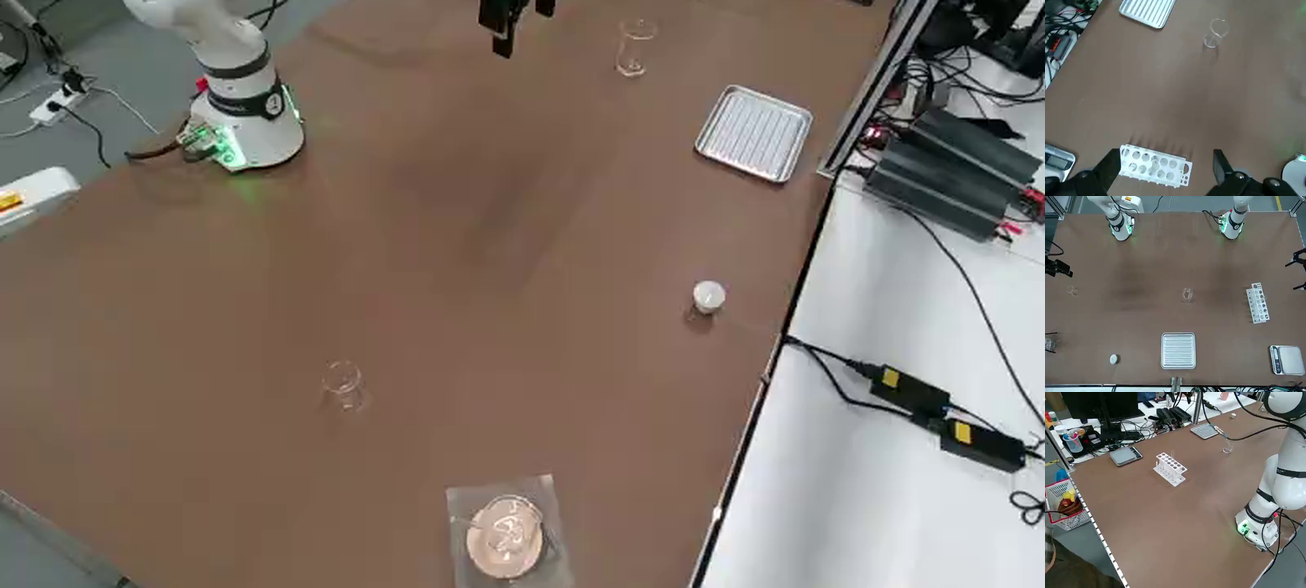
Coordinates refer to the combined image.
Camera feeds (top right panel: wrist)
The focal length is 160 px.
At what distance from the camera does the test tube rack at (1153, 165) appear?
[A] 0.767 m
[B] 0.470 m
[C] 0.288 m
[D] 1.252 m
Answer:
[B]
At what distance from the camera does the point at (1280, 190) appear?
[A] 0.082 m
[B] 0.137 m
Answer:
[A]
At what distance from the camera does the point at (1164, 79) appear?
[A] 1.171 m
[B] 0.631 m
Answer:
[B]
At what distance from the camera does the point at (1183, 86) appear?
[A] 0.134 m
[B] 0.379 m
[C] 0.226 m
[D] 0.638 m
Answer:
[D]
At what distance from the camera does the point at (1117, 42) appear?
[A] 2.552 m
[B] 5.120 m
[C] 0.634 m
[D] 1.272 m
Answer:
[C]
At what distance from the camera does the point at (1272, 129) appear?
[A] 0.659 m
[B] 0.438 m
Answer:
[A]
